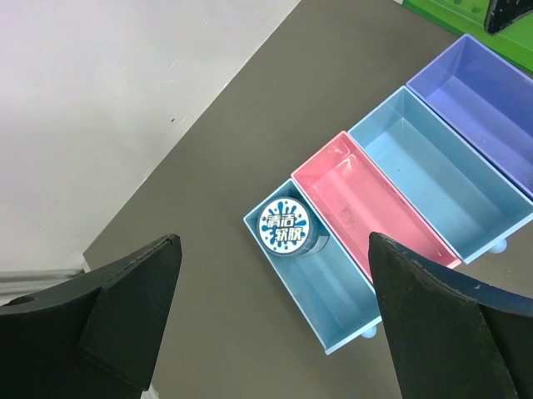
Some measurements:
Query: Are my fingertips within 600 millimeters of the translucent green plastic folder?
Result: Yes.
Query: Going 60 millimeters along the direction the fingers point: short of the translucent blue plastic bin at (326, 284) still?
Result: Yes.
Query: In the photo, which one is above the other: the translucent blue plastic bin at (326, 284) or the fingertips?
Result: The fingertips.
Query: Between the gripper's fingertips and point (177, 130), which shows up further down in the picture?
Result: The gripper's fingertips.
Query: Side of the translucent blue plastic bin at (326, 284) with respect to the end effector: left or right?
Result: right
